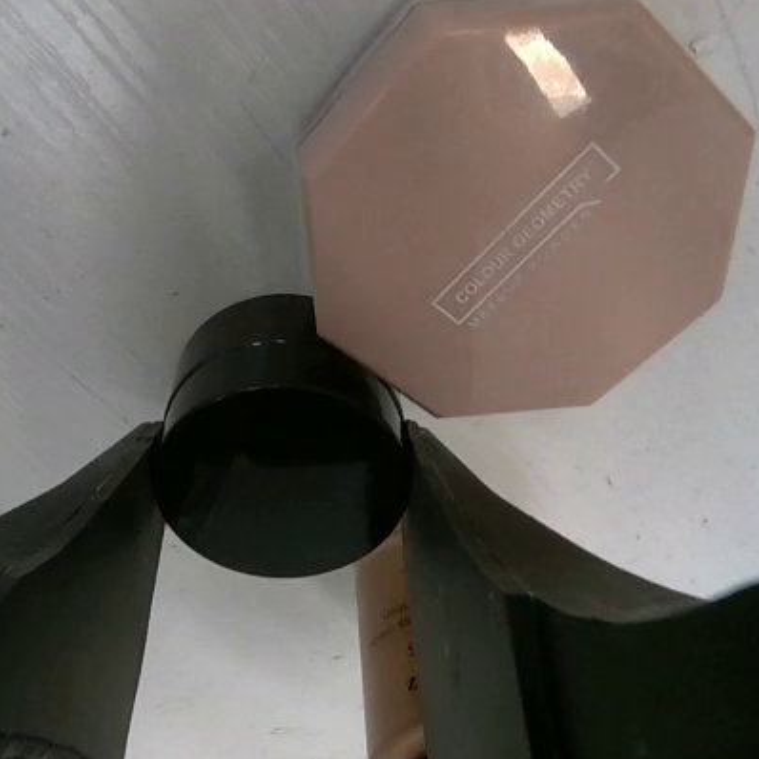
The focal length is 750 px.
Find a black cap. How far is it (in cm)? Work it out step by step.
Location: (279, 458)
Edge pixels: (185, 349), (361, 555)
Apparent span = √((361 − 185)² + (555 − 349)²) = 271 px
True span ≈ 5.0 cm
Distance = focal length × true span ÷ apparent span = 750 × 5.0 ÷ 271 = 13.8 cm
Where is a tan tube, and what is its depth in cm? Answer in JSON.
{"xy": [384, 691], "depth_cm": 14.8}
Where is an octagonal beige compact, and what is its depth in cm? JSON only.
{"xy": [527, 195], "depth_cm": 10.5}
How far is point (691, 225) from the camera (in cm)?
10.8
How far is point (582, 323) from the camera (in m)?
0.12
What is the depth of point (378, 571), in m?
0.17
